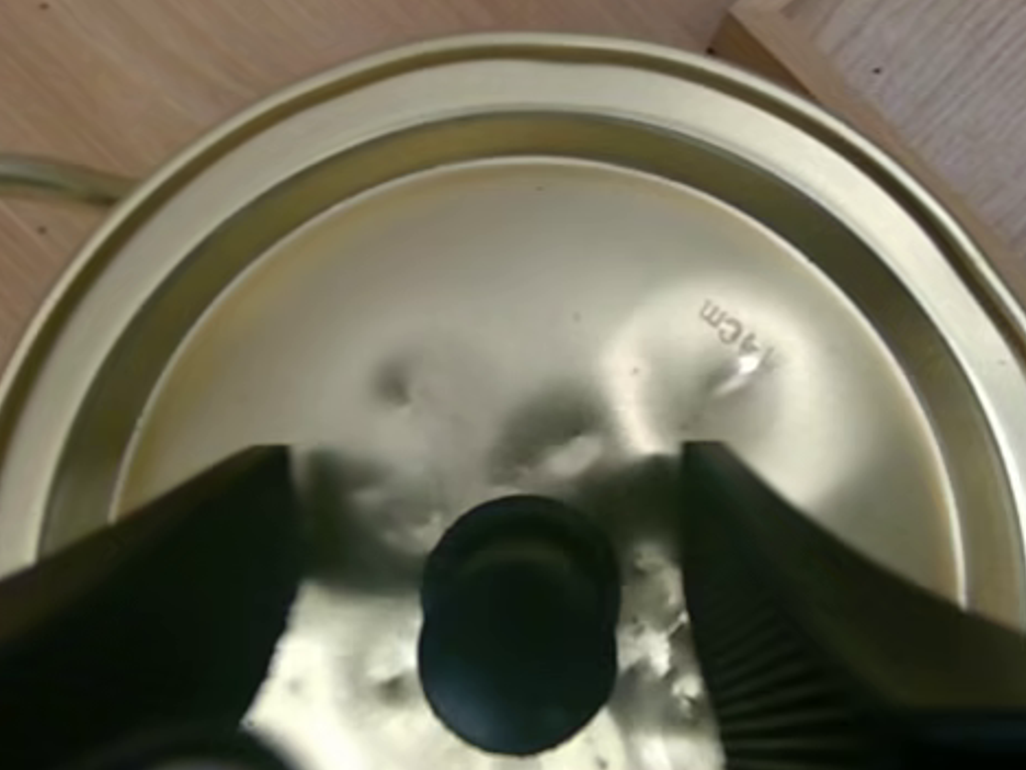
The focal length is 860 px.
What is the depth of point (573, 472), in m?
0.126
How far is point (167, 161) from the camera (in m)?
0.130
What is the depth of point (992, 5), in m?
0.200
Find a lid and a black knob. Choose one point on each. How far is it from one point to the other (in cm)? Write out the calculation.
Lid: pixel (586, 292), depth ≈ 13.3 cm
Black knob: pixel (520, 630), depth ≈ 10.2 cm
Difference across the image ≈ 4.1 cm
Depth difference = 13.3 - 10.2 = 3.1 cm
Distance = √(difference across the image² + depth difference²) = √(4.1² + 3.1²) = 5.1 cm
